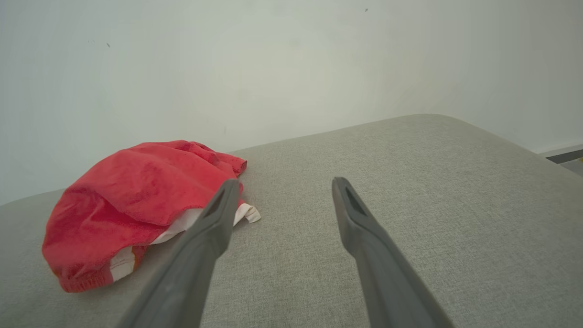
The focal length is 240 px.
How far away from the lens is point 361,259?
0.250 ft

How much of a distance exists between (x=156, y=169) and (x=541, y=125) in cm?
97.6

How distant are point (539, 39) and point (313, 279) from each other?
0.825 m

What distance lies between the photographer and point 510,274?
0.526ft

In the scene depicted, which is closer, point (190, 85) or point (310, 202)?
point (310, 202)

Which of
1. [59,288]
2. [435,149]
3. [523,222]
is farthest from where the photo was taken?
[435,149]

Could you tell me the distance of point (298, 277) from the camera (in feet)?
0.626

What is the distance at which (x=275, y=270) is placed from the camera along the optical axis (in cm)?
19.9

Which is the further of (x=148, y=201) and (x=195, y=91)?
(x=195, y=91)

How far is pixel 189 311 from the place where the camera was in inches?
2.37

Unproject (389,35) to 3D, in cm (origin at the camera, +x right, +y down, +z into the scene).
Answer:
(22.9, -29.8, 55.6)

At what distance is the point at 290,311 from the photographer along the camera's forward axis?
0.554 ft

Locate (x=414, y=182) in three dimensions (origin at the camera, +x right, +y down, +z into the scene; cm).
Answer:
(14.5, 2.2, 27.2)

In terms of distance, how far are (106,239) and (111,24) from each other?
532 millimetres

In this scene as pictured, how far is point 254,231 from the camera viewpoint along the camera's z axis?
242mm

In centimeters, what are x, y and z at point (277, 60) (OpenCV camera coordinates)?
(-3.1, -24.1, 56.6)

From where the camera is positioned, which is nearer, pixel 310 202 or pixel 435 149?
pixel 310 202

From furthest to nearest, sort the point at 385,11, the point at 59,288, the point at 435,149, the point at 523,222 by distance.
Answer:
1. the point at 385,11
2. the point at 435,149
3. the point at 59,288
4. the point at 523,222

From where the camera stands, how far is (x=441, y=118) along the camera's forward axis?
46.7cm

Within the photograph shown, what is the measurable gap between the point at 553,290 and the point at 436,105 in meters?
0.577

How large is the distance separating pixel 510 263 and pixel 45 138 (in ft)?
3.088

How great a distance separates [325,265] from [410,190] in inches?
5.40

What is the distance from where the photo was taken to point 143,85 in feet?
1.870
